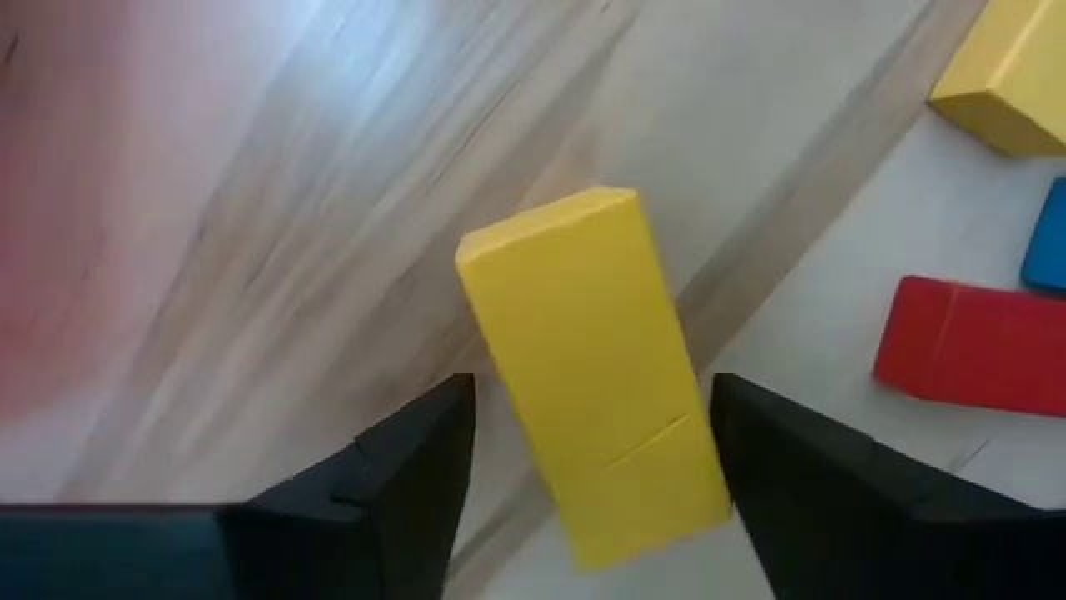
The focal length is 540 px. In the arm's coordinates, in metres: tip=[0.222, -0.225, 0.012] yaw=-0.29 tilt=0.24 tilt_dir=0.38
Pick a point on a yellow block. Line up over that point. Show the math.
Yellow block: pixel (593, 370)
Going straight down, the gripper lands at: (587, 399)
Gap right in the image ~ -0.006 m
Gap up in the image ~ 0.014 m
Image right, in the arm's axes = (cos(yaw), sin(yaw)) = (cos(-0.29), sin(-0.29)) = (0.958, -0.286)
Image up, in the arm's axes = (-sin(yaw), cos(yaw)) = (0.286, 0.958)
Move = gap right * image right + gap up * image up = -0.006 * (0.958, -0.286) + 0.014 * (0.286, 0.958) = (-0.002, 0.015) m
Goal = tip + move = (0.222, -0.225) + (-0.002, 0.015) = (0.220, -0.210) m
Length of the move = sqrt((-0.002)**2 + 0.015**2) = 0.015 m
Lined up to begin with (within 0.02 m)? 0.015 < 0.02, so yes
